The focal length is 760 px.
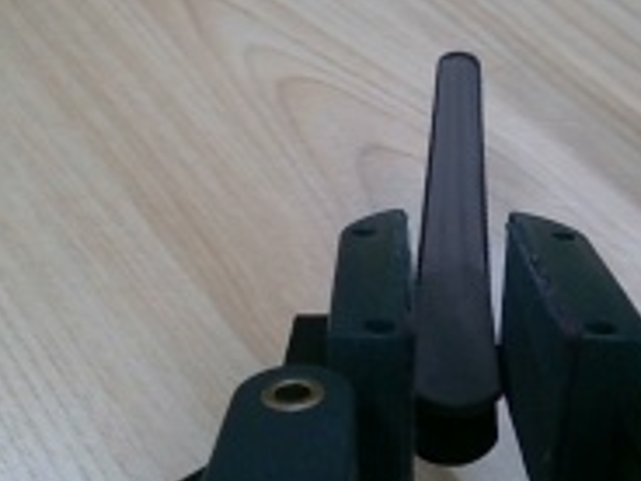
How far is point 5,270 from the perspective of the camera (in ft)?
0.506

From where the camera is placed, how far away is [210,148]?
169 mm

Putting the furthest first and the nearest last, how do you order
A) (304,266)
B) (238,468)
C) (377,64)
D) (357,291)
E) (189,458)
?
(377,64) → (304,266) → (189,458) → (357,291) → (238,468)

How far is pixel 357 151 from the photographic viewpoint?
16.5cm

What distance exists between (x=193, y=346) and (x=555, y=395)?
3.16 inches

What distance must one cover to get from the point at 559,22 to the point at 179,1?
0.097 metres

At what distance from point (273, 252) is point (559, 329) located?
84mm

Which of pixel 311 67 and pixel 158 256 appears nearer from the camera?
pixel 158 256

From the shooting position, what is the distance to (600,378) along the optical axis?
0.071 meters

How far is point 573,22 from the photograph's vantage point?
0.185 metres

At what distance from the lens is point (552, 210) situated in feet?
0.494

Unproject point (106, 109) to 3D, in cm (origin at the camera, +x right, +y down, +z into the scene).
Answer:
(-4.8, -3.0, 17.9)

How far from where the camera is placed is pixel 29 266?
154 mm

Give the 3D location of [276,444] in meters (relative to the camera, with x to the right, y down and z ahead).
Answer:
(-0.003, 0.017, 0.063)

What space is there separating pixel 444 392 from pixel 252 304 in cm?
6.4

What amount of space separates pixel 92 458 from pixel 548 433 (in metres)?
0.082

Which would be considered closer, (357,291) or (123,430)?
(357,291)

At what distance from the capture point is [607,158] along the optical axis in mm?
158

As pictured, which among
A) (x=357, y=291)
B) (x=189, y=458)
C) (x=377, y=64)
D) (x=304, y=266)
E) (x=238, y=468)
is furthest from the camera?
(x=377, y=64)

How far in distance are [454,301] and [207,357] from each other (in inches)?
2.33

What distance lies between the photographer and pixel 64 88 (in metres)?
0.185

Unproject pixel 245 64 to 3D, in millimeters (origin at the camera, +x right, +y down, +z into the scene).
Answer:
(-17, -42, 185)

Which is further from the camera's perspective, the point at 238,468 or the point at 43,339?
the point at 43,339
